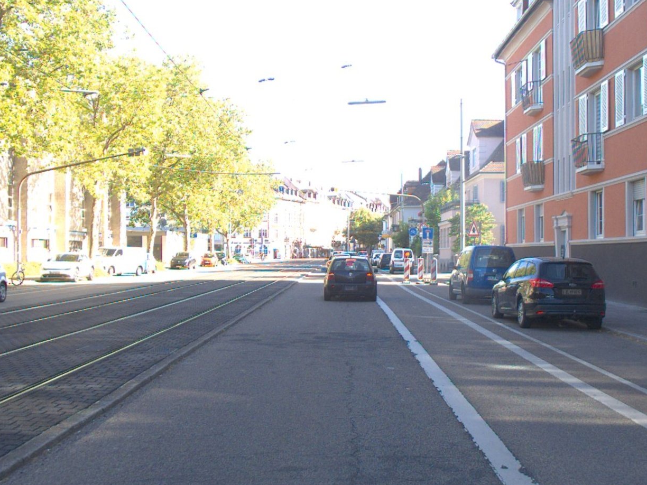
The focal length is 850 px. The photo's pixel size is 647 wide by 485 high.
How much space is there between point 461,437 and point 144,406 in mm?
3253

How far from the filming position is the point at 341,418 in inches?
312

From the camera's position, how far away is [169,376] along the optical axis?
10540 millimetres

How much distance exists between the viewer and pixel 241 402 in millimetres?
8754

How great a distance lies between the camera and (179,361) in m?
11.7

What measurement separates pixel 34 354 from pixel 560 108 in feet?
81.8

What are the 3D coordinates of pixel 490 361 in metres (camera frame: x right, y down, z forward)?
(2.46, 1.66, 12.46)

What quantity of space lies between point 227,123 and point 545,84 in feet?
133

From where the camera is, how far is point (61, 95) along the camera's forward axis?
42.7 meters

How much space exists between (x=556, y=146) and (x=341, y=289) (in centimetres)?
1144

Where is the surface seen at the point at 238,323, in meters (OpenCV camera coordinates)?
(-1.80, 1.63, 18.07)

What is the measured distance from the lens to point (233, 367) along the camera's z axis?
11456 millimetres

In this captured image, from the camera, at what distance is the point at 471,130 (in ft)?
225

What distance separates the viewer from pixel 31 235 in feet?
179

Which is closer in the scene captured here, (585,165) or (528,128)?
(585,165)

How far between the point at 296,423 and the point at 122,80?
44.9 m

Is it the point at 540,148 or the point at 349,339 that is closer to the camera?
the point at 349,339

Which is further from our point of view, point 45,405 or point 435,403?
point 435,403

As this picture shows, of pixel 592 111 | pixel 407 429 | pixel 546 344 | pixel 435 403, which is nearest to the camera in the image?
pixel 407 429

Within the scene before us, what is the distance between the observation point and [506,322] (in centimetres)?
1991

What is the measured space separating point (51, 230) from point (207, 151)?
13.1 m

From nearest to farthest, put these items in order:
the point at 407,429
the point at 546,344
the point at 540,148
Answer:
the point at 407,429 → the point at 546,344 → the point at 540,148

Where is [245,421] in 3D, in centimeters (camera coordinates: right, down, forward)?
(-71, 155, 778)
